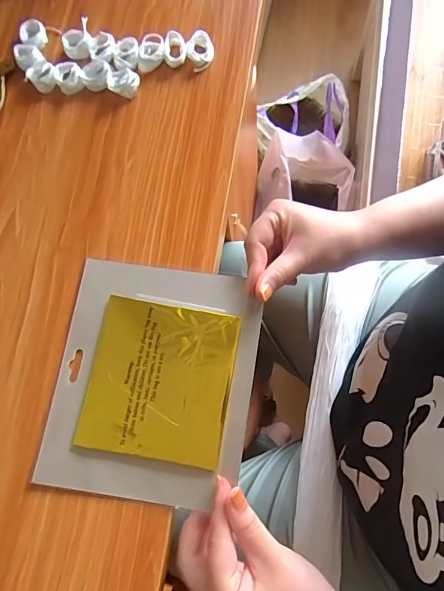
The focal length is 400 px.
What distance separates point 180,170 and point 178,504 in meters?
0.30

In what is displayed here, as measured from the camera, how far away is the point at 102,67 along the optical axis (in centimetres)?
42.0

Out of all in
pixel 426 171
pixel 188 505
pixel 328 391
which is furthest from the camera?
pixel 426 171

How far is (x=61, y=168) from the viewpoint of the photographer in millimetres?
406

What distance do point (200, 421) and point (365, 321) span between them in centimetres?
29.7

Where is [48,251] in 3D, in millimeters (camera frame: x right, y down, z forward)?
(-158, -39, 378)

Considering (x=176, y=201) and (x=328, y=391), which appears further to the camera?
(x=328, y=391)

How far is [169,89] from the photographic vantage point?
0.42 metres

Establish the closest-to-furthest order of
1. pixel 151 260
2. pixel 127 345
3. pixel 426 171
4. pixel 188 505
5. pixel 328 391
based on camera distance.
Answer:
pixel 188 505 → pixel 127 345 → pixel 151 260 → pixel 328 391 → pixel 426 171

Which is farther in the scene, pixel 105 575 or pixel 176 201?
pixel 176 201

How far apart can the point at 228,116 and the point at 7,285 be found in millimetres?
264

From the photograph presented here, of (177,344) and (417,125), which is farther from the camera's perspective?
(417,125)

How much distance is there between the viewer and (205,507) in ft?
0.97

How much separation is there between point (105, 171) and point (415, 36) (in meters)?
0.95

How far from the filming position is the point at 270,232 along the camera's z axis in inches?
13.59

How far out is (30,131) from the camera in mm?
421

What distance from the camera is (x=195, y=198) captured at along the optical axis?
1.286 feet

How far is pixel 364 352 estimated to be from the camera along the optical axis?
1.419ft

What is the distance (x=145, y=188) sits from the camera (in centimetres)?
39.3

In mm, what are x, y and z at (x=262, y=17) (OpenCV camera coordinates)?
(127, -845, 1285)

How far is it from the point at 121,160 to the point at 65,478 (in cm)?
29.1

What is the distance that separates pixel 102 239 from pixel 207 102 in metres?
0.17

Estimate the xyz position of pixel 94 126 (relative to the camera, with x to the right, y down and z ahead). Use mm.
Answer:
(-126, -166, 417)
